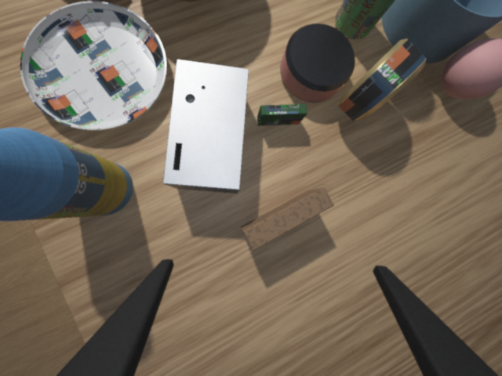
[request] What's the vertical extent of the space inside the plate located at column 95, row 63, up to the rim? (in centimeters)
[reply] 1.6 centimeters
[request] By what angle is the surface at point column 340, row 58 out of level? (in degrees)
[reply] 0°
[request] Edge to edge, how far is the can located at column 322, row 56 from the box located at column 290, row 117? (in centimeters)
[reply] 2.0 centimeters
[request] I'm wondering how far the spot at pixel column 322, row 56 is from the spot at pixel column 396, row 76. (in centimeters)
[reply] 8.5 centimeters
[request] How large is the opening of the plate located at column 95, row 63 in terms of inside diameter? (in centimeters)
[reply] 14.8 centimeters
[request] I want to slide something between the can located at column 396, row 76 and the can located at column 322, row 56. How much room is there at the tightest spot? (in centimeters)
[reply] 0.9 centimeters
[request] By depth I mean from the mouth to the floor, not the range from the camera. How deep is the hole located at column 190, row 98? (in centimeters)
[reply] 0.9 centimeters
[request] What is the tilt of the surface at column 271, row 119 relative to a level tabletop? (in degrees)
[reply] 90°
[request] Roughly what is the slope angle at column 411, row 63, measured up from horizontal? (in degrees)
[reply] 1°
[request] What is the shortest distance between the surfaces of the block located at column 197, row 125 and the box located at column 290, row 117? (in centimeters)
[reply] 1.7 centimeters
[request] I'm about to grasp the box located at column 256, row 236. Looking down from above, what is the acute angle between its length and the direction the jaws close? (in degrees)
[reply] 29°
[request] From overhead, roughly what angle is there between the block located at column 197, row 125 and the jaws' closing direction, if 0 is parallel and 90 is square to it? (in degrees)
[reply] 87°
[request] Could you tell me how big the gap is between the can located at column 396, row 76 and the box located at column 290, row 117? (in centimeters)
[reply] 4.0 centimeters
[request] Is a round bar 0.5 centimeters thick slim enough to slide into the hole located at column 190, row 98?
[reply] Yes
